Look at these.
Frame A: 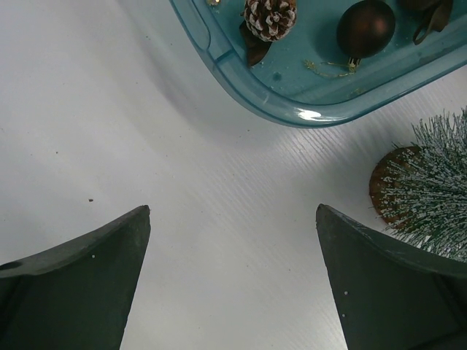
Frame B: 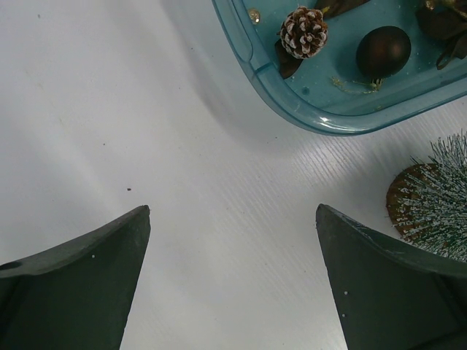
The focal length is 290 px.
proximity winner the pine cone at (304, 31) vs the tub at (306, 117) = The tub
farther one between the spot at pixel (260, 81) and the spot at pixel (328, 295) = The spot at pixel (328, 295)
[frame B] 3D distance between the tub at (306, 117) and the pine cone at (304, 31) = 10.3 cm
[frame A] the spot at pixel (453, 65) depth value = 20.6 cm
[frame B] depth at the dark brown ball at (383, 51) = 26.0 cm
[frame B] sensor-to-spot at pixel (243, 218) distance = 29.1 cm
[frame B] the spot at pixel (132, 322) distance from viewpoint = 28.1 cm
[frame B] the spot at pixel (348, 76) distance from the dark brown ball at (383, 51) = 4.4 cm
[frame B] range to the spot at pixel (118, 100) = 28.2 cm
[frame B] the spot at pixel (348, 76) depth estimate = 30.0 cm
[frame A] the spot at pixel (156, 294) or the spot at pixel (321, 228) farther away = The spot at pixel (156, 294)
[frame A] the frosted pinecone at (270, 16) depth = 22.9 cm
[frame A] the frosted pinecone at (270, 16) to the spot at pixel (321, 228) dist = 17.9 cm
